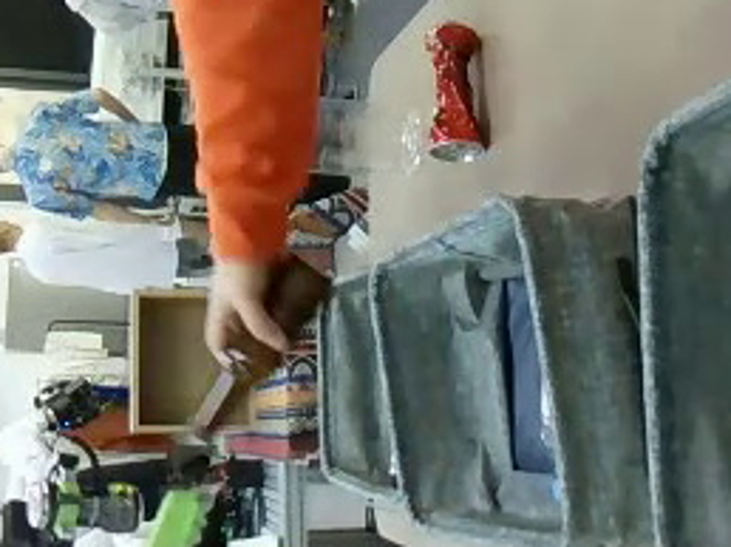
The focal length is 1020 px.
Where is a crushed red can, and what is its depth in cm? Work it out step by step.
Pixel: (457, 137)
Edge pixels: (454, 23), (458, 159)
Apparent span = sqrt((458 - 454)^2 + (159 - 23)^2) = 136 px
Real span: about 12.6 cm
Distance = focal length * real span / apparent span = 1020 * 12.6 / 136 = 94.5 cm
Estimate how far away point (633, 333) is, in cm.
58.6
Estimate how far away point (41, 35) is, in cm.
614.0
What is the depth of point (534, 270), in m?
0.57
